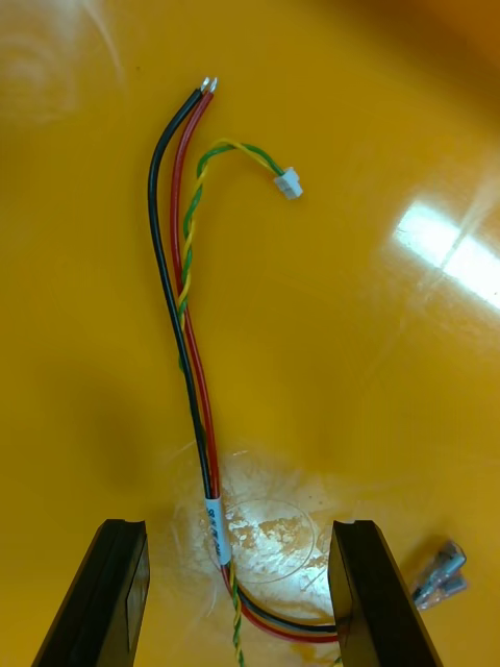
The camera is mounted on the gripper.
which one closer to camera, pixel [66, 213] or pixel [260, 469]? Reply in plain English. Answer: In the depth comparison of pixel [66, 213] and pixel [260, 469], the closer one is pixel [66, 213].
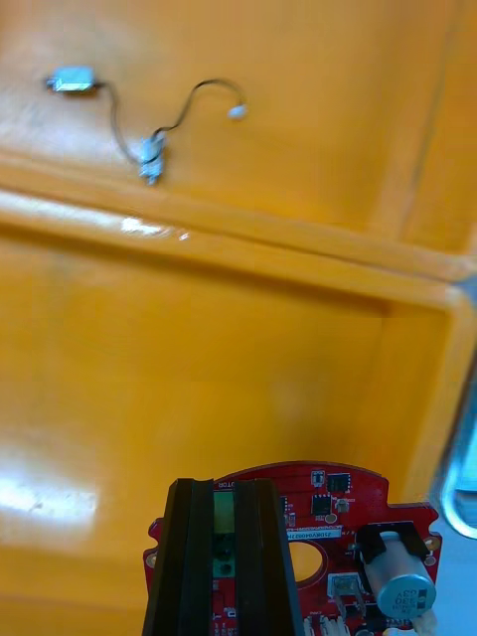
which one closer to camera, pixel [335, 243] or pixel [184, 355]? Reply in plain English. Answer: In the depth comparison of pixel [335, 243] and pixel [184, 355], the closer one is pixel [335, 243].
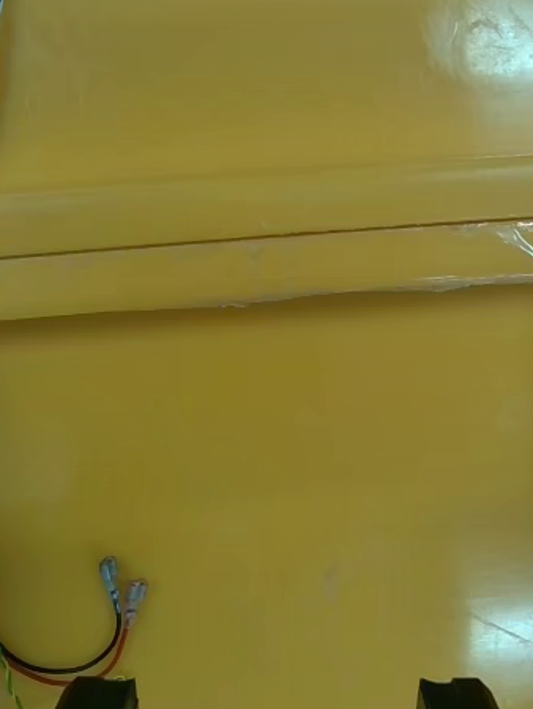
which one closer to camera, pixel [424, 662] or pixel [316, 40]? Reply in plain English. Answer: In the depth comparison of pixel [424, 662] and pixel [316, 40], the closer one is pixel [316, 40].
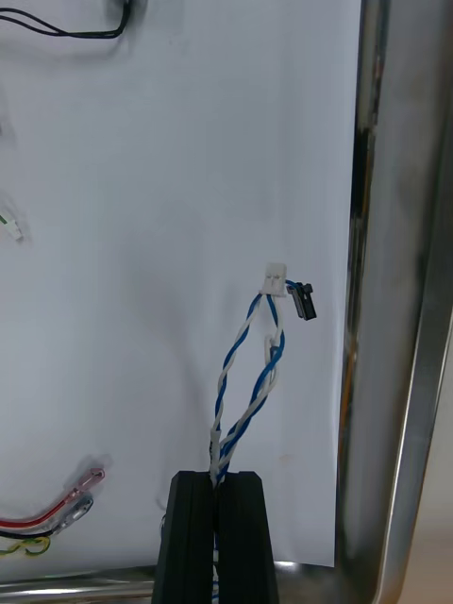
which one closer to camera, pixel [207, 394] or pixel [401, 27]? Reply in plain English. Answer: In the depth comparison of pixel [207, 394] and pixel [401, 27], the closer one is pixel [401, 27].
